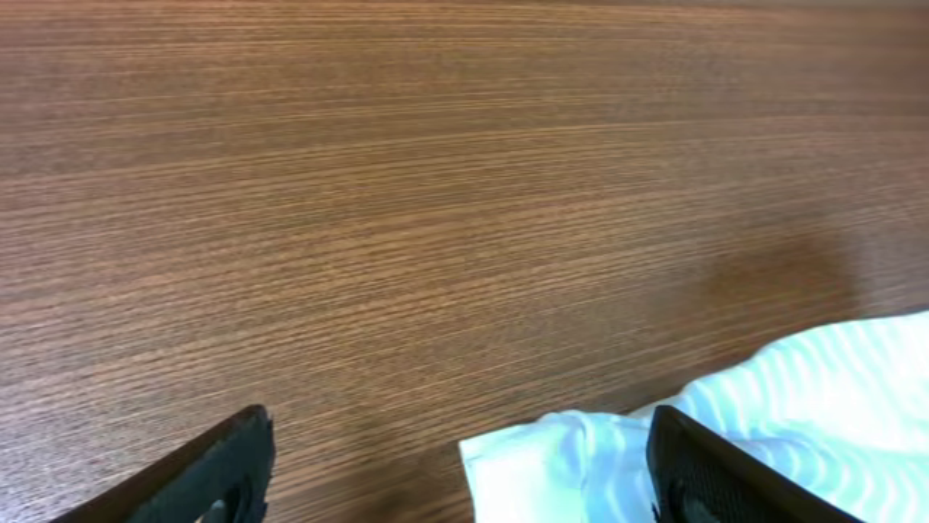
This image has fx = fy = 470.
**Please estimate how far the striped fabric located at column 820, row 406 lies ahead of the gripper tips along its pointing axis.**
Around 2.5 in to go.

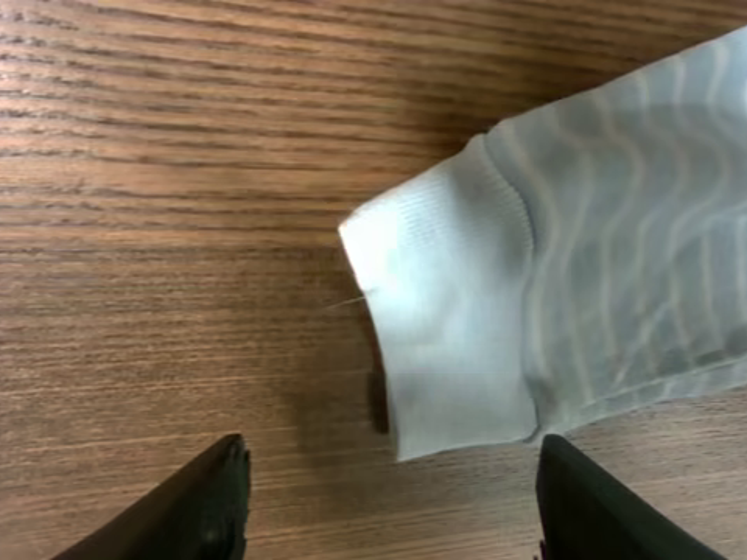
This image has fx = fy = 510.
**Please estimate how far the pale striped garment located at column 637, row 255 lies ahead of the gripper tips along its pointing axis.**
Around 1.7 in to go.

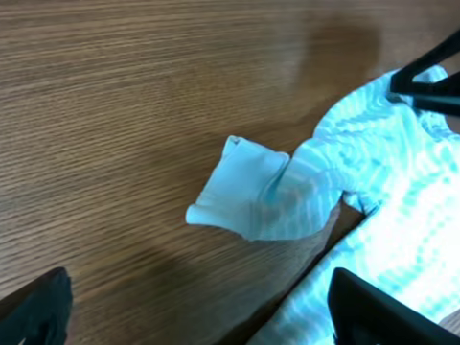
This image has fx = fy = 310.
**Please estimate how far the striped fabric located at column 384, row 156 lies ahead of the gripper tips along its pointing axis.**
Around 5.4 in to go.

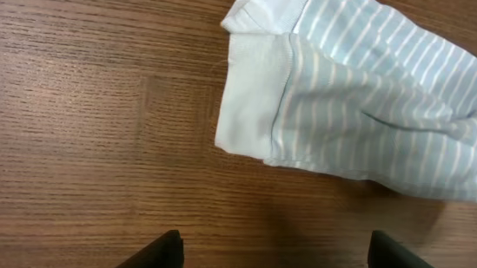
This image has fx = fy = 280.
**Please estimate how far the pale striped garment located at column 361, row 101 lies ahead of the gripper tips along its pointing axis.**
Around 4.3 in to go.

